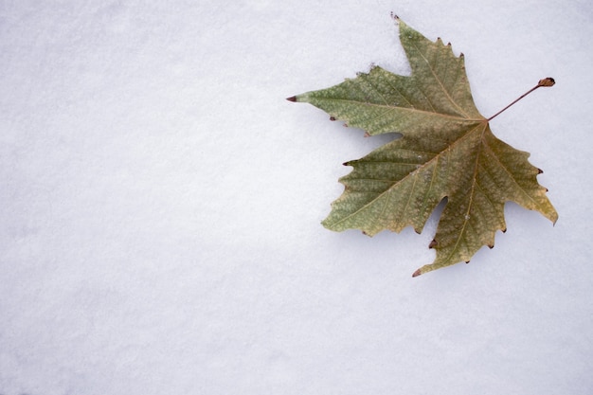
- Please report the distance between the lens and the leaf stem.
- 38.1cm
- Can you measure the green part of leaf at (427, 155) to the point at (287, 117)?
- 10.2cm
- Guess how far the green part of leaf is from the lens.
- 39.0cm
- Estimate the distance that separates the leaf stem at (539, 84) and the point at (306, 32).
- 16.2cm
- From the camera, how far is the point at (504, 334)?
- 43.1cm
